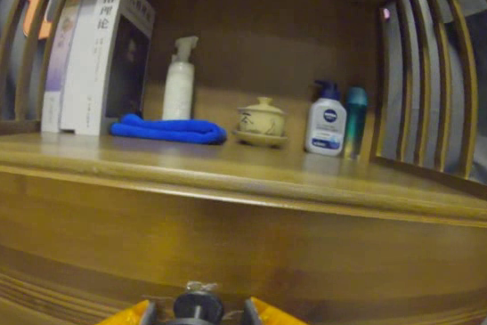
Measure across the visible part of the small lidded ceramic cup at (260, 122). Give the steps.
True span: about 7.1 cm
Edge pixels: (237, 122), (285, 122)
Apparent span = 285 - 237 = 48 px
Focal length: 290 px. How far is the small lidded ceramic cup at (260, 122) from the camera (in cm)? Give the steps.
Distance from the camera = focal length * true span / apparent span = 290 * 7.1 / 48 = 42.9 cm
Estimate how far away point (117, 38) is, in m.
0.319
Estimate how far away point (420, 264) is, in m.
0.127
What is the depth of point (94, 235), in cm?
14.0
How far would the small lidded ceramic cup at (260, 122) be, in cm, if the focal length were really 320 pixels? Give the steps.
Distance from the camera = focal length * true span / apparent span = 320 * 7.1 / 48 = 47.3 cm
